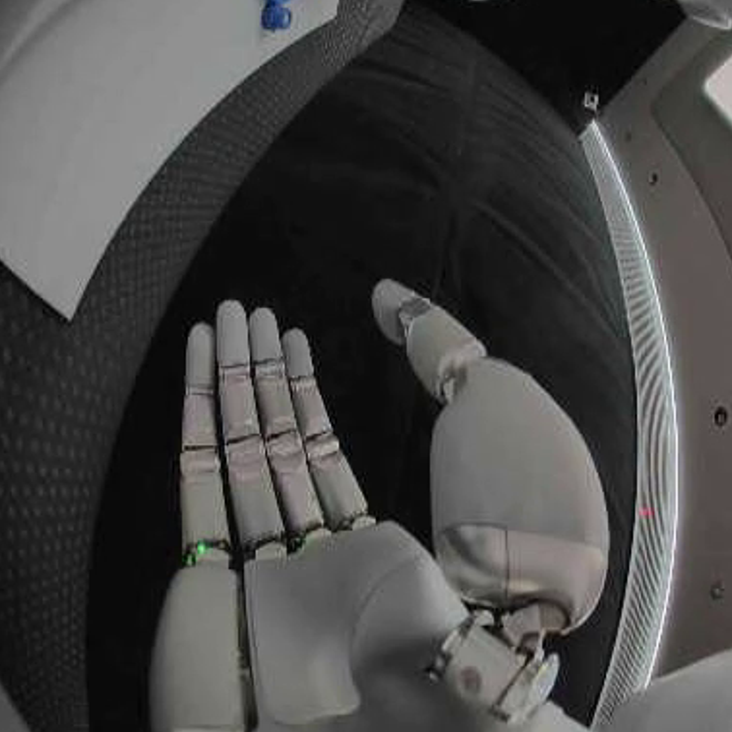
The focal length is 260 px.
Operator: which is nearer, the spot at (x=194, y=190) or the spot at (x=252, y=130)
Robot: the spot at (x=194, y=190)
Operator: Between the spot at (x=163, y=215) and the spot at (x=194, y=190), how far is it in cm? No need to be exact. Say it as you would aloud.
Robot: four centimetres
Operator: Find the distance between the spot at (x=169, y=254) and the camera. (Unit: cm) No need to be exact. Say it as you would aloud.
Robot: eighteen centimetres
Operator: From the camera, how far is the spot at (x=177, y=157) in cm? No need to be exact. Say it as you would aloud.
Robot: fourteen centimetres
